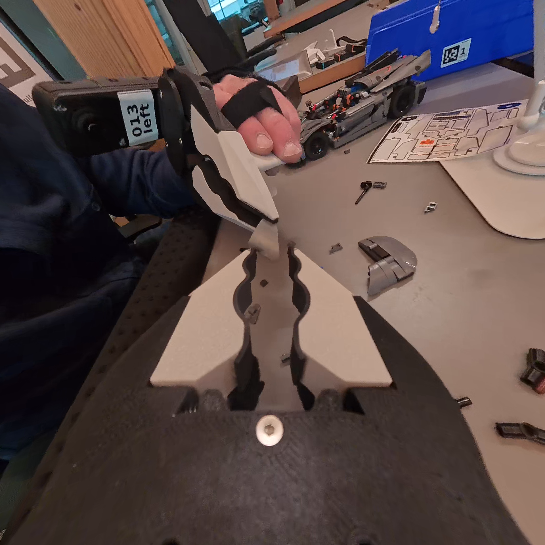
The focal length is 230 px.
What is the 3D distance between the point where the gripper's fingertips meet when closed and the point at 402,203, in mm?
212

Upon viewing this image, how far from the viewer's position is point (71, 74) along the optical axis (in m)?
2.561

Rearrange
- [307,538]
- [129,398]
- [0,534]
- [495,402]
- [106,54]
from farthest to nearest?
[106,54], [0,534], [495,402], [129,398], [307,538]

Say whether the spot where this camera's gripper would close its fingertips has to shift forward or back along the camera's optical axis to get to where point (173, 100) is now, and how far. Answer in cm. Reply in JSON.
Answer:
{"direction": "forward", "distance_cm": 2.0}

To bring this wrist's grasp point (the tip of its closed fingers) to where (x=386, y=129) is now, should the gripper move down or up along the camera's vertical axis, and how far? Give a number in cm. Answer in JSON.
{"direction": "up", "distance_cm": 23.5}

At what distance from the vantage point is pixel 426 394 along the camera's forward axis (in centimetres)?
6.0

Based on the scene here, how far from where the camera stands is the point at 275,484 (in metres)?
0.042

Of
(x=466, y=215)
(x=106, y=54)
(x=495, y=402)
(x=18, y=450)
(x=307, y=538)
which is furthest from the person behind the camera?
(x=106, y=54)

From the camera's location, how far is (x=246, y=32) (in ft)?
14.466

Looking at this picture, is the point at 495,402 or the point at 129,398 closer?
the point at 129,398

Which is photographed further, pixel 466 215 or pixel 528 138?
pixel 528 138

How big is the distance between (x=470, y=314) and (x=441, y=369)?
5.2cm

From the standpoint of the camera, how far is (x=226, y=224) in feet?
1.250

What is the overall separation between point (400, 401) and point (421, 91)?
0.526 metres

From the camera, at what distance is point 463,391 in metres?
0.153

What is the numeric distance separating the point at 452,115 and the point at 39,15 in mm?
4506

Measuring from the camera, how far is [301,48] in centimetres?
103.6

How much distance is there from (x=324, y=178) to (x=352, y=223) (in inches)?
4.84

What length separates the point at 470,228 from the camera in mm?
227

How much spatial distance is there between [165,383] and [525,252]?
0.282 m

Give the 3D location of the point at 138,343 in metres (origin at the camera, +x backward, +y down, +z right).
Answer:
(-0.073, 0.023, -0.043)

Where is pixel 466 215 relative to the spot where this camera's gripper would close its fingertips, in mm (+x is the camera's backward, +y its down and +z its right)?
(-85, -45, 201)

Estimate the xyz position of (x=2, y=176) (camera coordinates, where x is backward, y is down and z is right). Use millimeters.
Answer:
(-265, -112, -313)

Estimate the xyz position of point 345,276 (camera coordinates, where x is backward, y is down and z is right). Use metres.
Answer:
(-0.241, 0.004, 0.077)

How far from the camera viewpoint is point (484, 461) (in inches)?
5.15

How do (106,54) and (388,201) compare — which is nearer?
(388,201)

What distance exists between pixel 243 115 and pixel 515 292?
0.246 m
